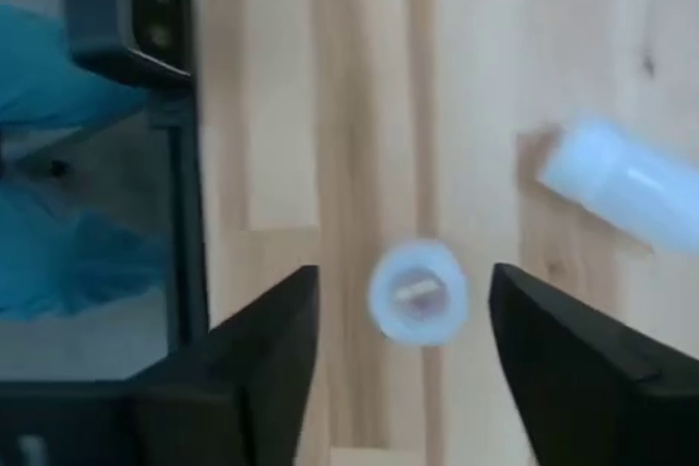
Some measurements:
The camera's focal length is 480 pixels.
**what is distance of the small bottle at x=662, y=200 to the camera
[mm] Use a full sentence.**
From the viewpoint of this photo, the small bottle at x=662, y=200 is 171 millimeters away.

**Is the small bottle at x=662, y=200 left or right of the robot hand? Use a full sentence.**
In this image, the small bottle at x=662, y=200 sits on the gripper's right.

